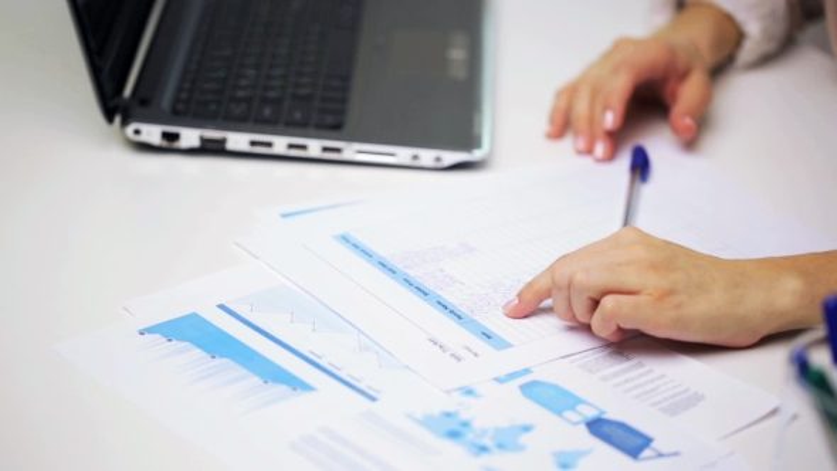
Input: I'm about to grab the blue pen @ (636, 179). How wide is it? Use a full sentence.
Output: In reality, the blue pen @ (636, 179) is 11 millimeters wide.
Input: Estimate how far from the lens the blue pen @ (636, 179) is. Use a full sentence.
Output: The picture puts the blue pen @ (636, 179) at a depth of 877 millimeters.
